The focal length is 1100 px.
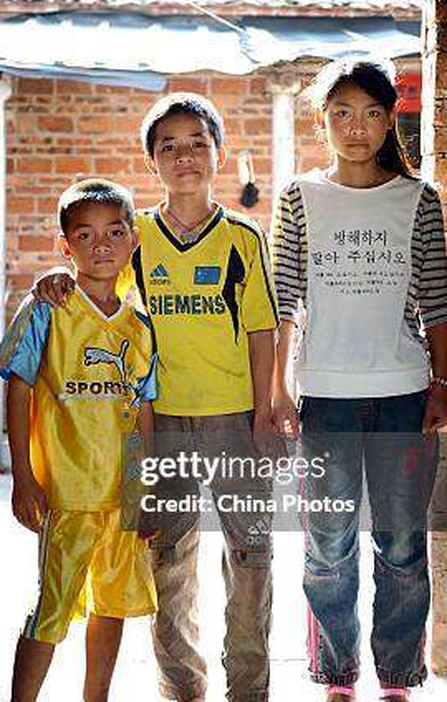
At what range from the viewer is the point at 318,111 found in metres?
3.03

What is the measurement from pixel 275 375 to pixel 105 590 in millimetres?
726

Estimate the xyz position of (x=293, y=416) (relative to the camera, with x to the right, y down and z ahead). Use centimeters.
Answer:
(19, 17, 291)

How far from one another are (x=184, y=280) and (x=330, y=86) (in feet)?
2.17

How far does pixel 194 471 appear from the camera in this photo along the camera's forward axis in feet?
9.42

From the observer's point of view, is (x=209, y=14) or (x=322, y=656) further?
(x=209, y=14)

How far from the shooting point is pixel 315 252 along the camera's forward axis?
300 cm

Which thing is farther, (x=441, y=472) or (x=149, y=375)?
(x=441, y=472)

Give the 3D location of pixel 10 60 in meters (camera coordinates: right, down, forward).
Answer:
(-1.25, -1.71, 6.39)

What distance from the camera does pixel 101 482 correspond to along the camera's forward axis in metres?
2.78

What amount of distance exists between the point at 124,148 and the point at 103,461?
593 centimetres

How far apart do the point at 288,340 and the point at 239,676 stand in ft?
3.03

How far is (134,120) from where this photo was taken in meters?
8.43

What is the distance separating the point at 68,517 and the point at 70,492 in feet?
0.21

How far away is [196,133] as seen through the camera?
2.88 meters

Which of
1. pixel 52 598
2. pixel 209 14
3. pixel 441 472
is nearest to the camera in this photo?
pixel 52 598

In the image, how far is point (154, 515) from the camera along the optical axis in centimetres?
287

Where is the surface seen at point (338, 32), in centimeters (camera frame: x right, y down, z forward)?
(74, -205, 698)

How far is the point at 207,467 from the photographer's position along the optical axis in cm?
286

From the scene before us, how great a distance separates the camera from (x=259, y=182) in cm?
846

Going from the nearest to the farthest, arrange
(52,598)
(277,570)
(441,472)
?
(52,598) → (441,472) → (277,570)

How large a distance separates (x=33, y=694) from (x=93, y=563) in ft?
1.15

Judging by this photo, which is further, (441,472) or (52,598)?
(441,472)
